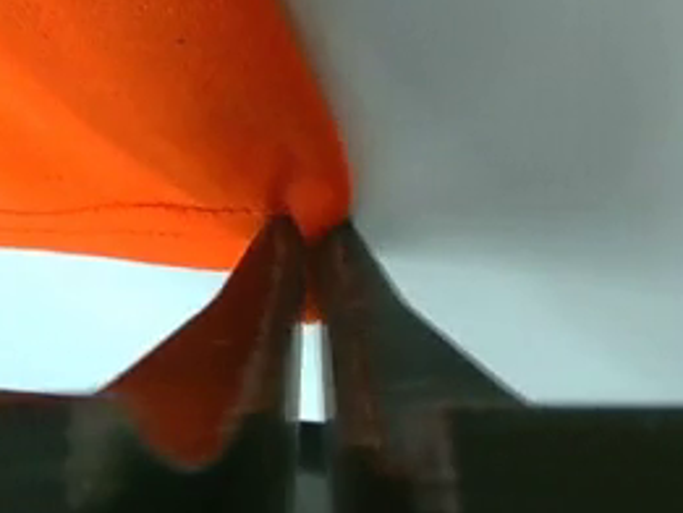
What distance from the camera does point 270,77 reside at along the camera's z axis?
0.12m

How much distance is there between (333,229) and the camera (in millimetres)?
144

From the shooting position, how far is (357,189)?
0.14 meters

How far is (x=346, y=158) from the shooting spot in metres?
0.14

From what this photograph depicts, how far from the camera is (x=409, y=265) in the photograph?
0.16 meters

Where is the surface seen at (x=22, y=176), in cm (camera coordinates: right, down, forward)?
(-4.9, -1.2, 15.4)

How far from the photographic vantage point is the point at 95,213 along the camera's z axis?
15.6 cm

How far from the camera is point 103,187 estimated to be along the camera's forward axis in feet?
0.49

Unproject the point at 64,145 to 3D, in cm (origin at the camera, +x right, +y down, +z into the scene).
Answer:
(-4.0, -1.6, 14.1)

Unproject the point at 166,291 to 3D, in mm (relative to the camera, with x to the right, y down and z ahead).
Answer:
(-33, 7, 192)

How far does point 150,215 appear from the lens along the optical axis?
15.2 cm

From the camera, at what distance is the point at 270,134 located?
5.04 inches
